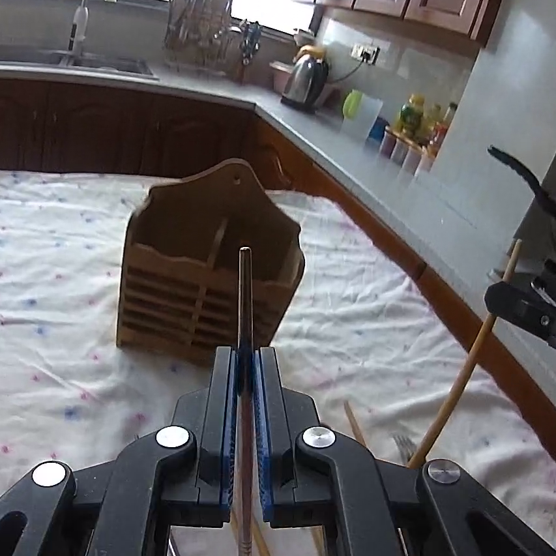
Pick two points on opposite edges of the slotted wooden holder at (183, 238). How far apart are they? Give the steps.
True size ~ 19.1 cm
Opposite edges: (203, 364), (223, 161)
Size in the image = sqrt((223 - 203)**2 + (364 - 161)**2) = 204 px
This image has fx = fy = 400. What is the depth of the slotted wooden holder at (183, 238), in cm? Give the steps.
Depth = focal length * true size / size in the image = 400 * 19.1 / 204 = 37.5 cm
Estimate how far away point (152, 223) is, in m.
0.350
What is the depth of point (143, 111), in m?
1.260
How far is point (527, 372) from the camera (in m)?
0.483
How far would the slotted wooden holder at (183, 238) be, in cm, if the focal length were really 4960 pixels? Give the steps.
Depth = focal length * true size / size in the image = 4960 * 19.1 / 204 = 464.4 cm
